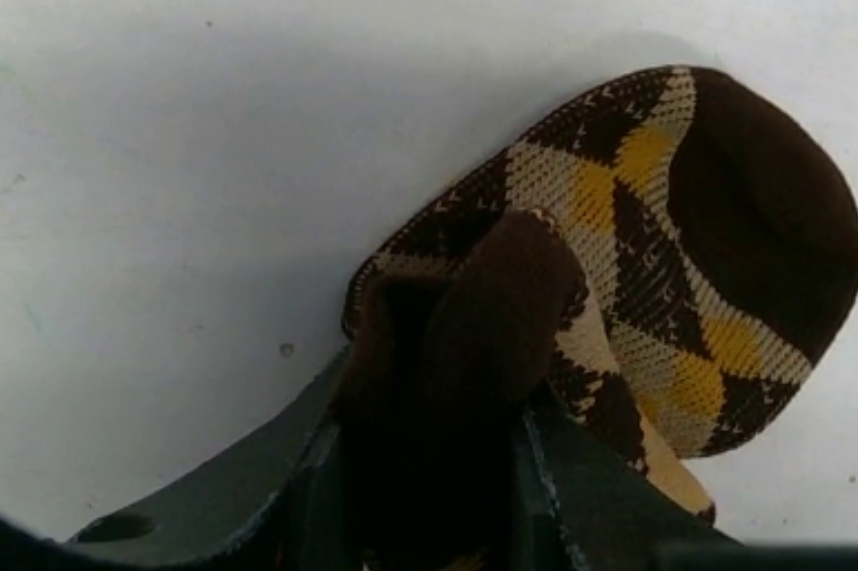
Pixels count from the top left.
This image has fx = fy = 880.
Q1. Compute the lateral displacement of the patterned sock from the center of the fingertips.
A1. 1.6 inches to the right, more or less.

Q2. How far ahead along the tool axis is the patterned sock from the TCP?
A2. Something like 1.2 inches.

